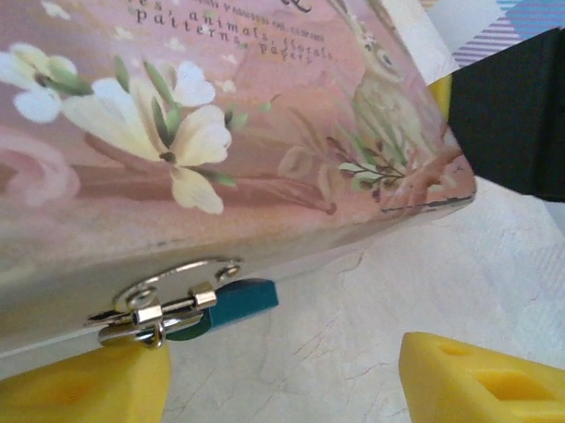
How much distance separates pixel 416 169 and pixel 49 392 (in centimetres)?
10.4

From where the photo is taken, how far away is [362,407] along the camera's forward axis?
0.167 meters

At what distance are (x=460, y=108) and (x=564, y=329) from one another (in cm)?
34.4

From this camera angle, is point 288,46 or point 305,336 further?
point 305,336

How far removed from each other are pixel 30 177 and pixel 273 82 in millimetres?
47

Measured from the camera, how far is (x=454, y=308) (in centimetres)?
25.3

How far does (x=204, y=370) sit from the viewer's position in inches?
5.15

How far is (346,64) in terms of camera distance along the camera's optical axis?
0.320 ft

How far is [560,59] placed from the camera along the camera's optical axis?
128 millimetres

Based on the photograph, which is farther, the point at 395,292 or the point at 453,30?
the point at 453,30

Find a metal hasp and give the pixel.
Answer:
(166, 302)

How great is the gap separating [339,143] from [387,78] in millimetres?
55

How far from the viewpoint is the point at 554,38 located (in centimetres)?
12.4

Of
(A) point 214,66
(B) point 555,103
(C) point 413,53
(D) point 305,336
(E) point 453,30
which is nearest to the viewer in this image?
(A) point 214,66

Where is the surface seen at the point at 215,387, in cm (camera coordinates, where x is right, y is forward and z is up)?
(-2.4, 13.1, -6.4)

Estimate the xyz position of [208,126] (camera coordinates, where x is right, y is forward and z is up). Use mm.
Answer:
(-11, 55, 13)

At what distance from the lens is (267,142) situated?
0.206 ft

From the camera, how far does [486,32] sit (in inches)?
22.61
